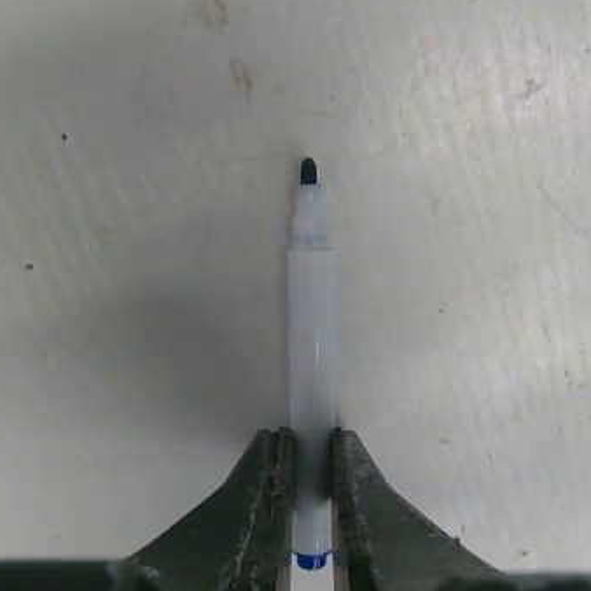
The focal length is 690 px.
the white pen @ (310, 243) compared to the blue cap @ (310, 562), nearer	The white pen
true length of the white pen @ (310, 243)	9.1 centimetres
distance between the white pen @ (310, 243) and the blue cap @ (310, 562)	7.4 centimetres
